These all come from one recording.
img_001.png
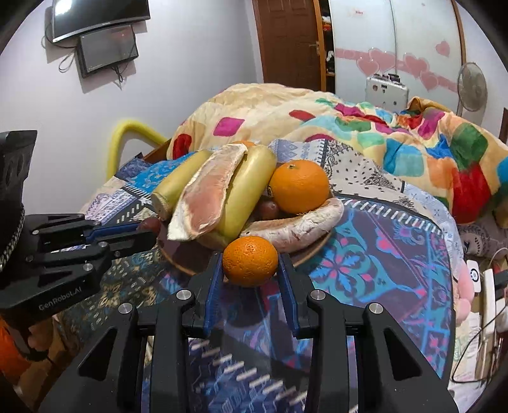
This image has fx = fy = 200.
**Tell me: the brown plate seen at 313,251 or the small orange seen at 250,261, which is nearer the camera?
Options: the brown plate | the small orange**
the small orange

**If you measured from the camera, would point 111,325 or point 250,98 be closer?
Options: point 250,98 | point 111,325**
point 111,325

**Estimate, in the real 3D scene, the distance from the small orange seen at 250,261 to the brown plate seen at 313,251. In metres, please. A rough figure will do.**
0.06 m

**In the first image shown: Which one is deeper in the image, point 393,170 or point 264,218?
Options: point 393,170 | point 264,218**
point 393,170

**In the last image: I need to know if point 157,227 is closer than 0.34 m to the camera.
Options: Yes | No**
Yes

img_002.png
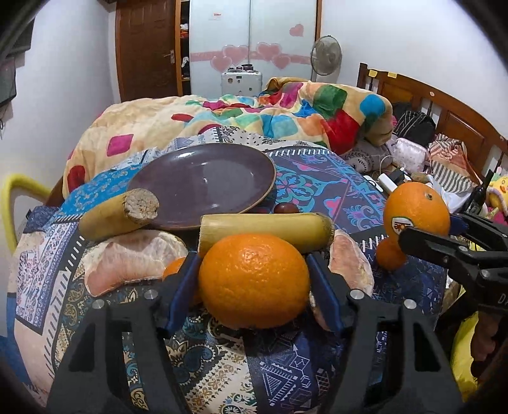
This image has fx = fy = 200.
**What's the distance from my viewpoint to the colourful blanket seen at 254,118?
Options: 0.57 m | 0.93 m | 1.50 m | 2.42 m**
0.57 m

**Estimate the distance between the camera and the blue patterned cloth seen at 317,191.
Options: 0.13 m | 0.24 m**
0.24 m

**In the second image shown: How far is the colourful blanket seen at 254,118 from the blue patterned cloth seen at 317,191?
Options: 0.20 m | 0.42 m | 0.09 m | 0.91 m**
0.42 m

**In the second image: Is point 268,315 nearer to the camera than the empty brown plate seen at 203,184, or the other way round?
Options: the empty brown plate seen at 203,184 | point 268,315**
point 268,315

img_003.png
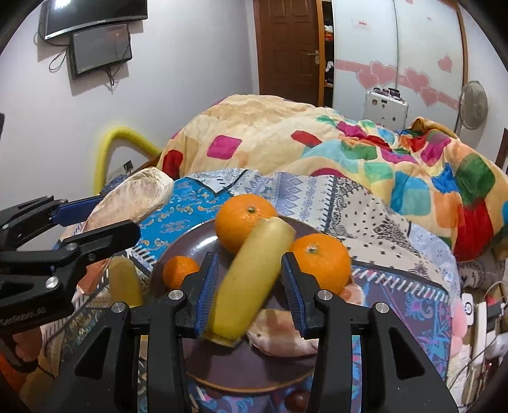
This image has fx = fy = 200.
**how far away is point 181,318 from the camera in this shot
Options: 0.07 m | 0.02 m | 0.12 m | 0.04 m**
0.07 m

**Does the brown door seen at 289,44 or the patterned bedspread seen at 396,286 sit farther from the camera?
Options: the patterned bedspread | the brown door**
the brown door

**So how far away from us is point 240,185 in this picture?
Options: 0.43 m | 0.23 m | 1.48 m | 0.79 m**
0.43 m

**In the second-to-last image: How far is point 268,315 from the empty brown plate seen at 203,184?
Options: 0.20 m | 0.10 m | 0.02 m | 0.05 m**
0.20 m

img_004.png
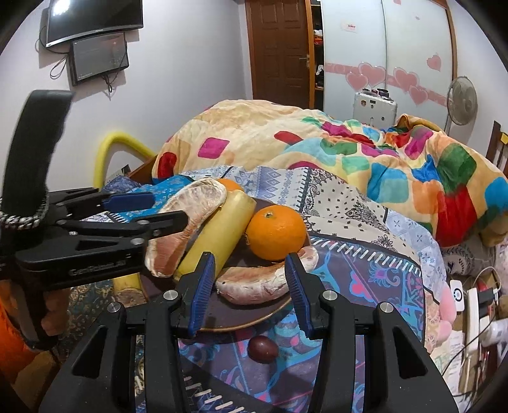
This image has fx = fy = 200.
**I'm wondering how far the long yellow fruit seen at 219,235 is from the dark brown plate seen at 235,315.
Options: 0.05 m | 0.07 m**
0.07 m

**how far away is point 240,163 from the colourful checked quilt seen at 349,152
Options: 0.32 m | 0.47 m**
0.32 m

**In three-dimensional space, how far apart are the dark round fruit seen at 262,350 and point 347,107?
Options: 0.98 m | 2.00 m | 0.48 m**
2.00 m

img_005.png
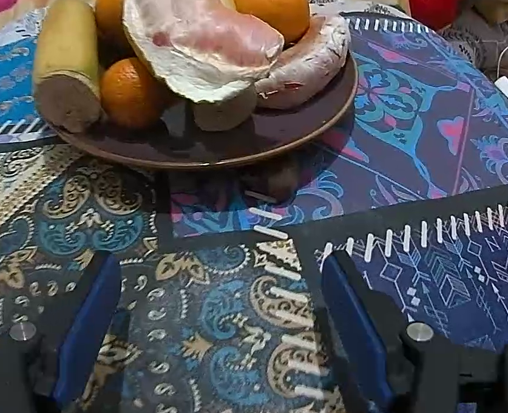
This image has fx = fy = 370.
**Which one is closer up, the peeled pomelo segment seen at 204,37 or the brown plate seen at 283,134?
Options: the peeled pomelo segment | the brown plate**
the peeled pomelo segment

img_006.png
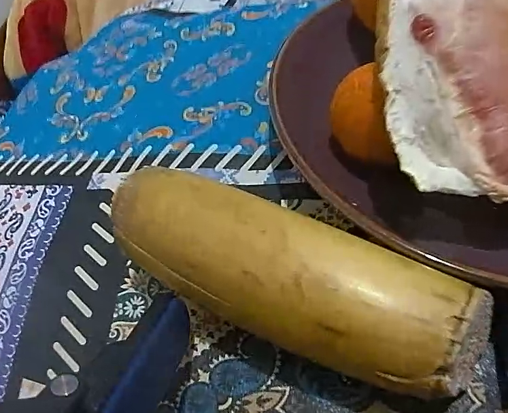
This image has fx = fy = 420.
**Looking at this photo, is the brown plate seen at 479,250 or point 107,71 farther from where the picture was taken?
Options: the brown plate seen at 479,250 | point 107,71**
point 107,71

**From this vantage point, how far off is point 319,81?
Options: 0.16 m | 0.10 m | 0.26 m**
0.16 m

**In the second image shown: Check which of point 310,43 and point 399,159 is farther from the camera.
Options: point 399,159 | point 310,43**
point 310,43

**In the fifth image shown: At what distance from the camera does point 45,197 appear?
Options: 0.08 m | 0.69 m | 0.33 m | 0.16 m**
0.16 m

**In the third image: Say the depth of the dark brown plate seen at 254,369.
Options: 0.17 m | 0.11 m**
0.11 m

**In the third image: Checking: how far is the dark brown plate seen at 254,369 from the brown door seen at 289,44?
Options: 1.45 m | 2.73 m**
2.73 m

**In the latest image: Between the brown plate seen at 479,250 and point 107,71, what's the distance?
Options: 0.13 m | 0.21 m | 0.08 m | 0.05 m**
0.21 m

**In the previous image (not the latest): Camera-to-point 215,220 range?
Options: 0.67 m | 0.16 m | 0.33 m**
0.16 m

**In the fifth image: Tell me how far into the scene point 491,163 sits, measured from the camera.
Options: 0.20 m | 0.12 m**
0.20 m

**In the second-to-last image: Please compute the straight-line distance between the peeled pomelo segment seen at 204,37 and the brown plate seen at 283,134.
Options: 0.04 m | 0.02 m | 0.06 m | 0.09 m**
0.06 m

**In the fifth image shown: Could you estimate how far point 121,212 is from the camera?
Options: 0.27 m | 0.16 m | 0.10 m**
0.16 m

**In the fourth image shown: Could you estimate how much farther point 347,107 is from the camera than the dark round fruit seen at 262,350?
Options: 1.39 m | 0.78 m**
1.39 m

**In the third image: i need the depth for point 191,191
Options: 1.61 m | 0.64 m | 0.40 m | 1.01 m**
0.40 m

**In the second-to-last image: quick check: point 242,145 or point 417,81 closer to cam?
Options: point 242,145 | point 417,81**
point 242,145

